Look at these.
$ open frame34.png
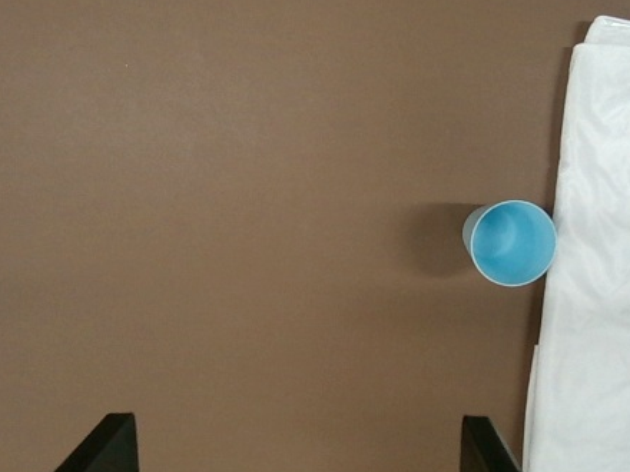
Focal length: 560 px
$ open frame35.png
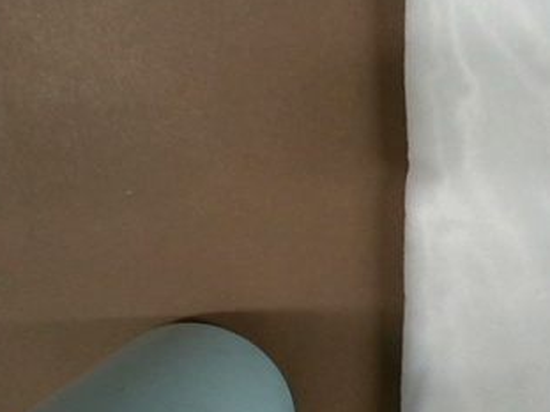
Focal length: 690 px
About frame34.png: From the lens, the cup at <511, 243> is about 0.553 m away.
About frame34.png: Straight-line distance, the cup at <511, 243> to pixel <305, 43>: 0.288 m.
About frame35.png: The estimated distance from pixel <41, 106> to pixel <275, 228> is 0.071 m.
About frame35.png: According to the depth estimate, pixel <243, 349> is 0.189 m from the camera.
